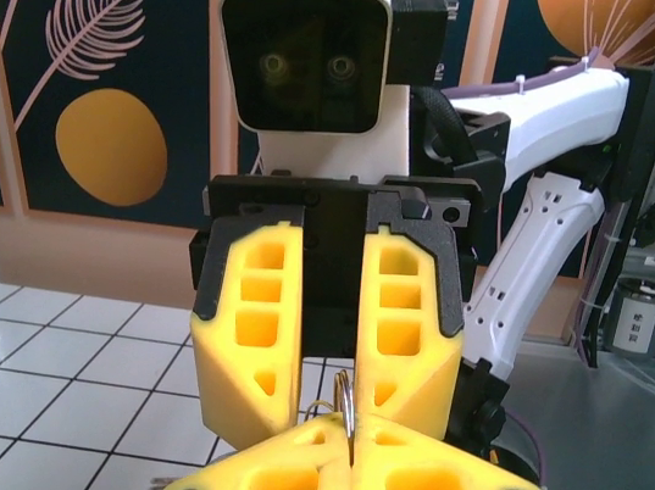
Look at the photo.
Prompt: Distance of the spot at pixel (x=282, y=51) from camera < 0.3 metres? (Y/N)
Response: Y

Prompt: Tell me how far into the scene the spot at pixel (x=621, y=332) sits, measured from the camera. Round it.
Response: 0.71 metres

